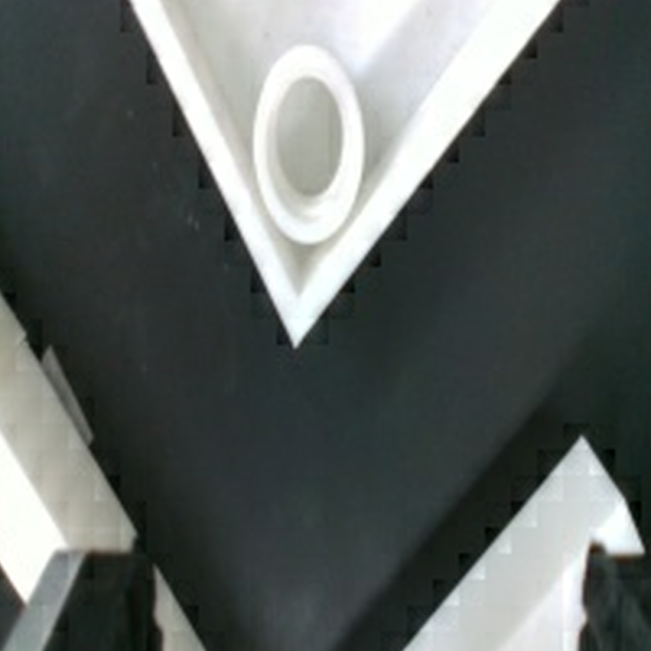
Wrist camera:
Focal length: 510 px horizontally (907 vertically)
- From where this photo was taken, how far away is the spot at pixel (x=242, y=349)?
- The camera is 189 millimeters from the spot at pixel (x=242, y=349).
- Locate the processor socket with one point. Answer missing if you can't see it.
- missing
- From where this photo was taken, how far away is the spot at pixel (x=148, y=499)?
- 198 millimeters, roughly.
